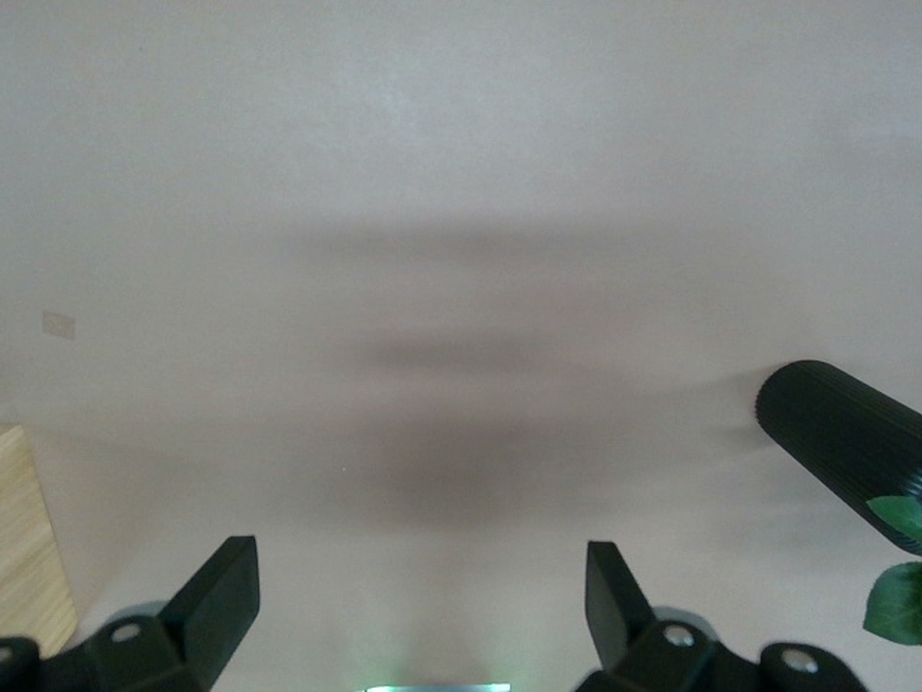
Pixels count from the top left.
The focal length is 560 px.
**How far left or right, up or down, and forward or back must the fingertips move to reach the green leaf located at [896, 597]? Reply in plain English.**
That's 29.0 cm right, 12.2 cm down and 17.6 cm forward.

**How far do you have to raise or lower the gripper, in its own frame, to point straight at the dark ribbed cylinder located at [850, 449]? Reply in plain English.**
The gripper's vertical error to the dark ribbed cylinder located at [850, 449], expressed in its own frame, is 5.4 cm down.

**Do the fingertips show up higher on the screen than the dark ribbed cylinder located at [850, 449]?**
No.

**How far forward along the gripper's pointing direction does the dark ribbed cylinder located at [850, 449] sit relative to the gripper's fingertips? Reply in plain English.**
27.5 cm in the pointing direction.

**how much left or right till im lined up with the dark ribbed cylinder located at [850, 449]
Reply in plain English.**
For the dark ribbed cylinder located at [850, 449]: 32.5 cm right.

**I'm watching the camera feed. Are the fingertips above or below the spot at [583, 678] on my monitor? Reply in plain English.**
The fingertips appear above the spot at [583, 678] in the image.

